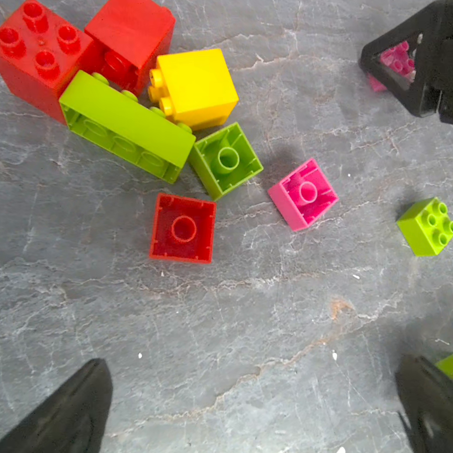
Sorting the pink brick seen at (x=302, y=195) and the green square lego brick seen at (x=426, y=225) by pixel x in ascending order, which comes first, the green square lego brick seen at (x=426, y=225) or the pink brick seen at (x=302, y=195)?
The pink brick.
If the green square lego brick seen at (x=426, y=225) slid a bit rightward in the camera's view, would the room between it and the gripper become larger or smaller?
Larger.
Which half of the photo should I crop off to keep the pink brick seen at (x=302, y=195), right or left?
Left.
